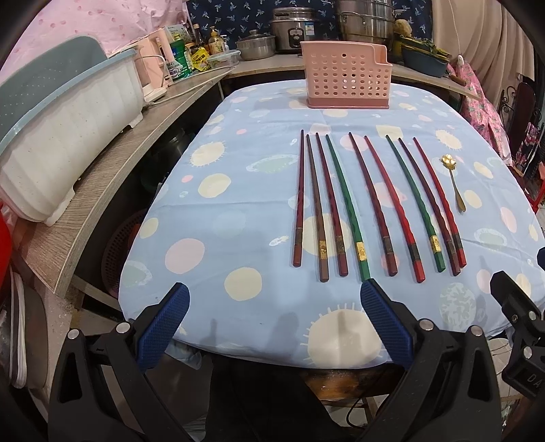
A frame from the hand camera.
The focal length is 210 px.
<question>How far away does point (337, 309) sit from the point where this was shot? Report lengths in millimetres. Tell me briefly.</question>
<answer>About 159 millimetres from the camera.</answer>
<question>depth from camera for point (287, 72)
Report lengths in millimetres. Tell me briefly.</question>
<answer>Its depth is about 600 millimetres.</answer>
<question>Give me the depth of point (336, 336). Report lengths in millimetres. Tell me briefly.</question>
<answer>It's 145 millimetres away.</answer>
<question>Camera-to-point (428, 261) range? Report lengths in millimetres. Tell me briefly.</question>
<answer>That's 165 millimetres.</answer>
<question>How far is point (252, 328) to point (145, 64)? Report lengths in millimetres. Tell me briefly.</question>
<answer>Just about 784 millimetres.</answer>
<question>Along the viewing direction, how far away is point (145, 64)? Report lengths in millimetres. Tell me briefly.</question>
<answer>The depth is 446 millimetres.</answer>
